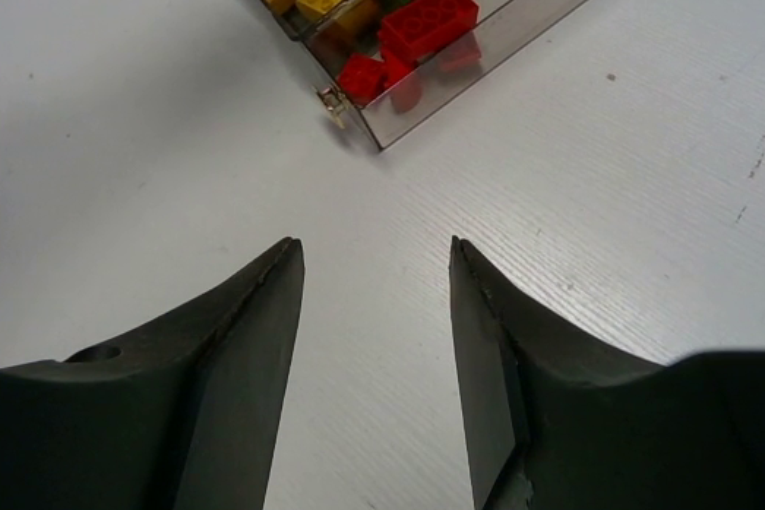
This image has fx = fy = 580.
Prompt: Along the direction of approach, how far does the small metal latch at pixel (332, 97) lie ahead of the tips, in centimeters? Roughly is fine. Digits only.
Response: 23

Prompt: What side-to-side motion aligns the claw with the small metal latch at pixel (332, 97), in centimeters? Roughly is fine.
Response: left 4

